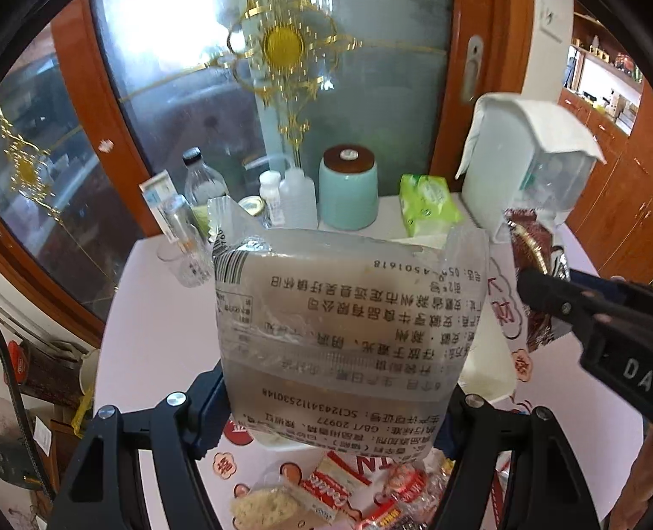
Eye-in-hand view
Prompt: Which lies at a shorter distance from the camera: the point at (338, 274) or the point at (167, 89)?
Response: The point at (338, 274)

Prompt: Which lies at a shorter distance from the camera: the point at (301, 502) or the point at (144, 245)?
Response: The point at (301, 502)

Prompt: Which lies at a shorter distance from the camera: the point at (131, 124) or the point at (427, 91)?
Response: The point at (131, 124)

